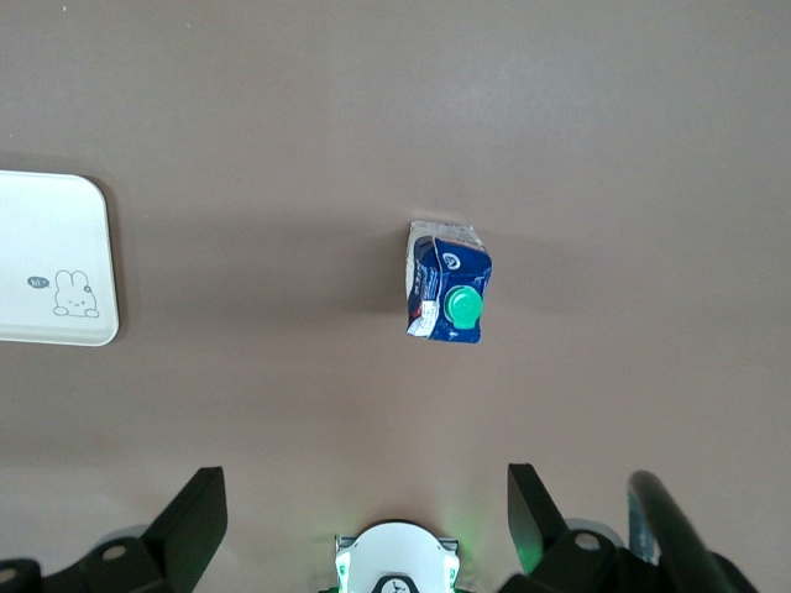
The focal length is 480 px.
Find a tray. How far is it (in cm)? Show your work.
Pixel: (56, 255)
Edges: (59, 174), (59, 344)
Span in pixels = 344 - 174 = 170 px
Real span: about 22.2 cm
Depth = focal length * real span / span in pixels = 480 * 22.2 / 170 = 62.7 cm
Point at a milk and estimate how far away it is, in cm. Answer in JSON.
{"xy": [446, 282], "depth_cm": 40.9}
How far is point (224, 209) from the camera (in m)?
0.580
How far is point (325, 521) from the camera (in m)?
0.717
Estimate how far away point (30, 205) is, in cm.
57.6
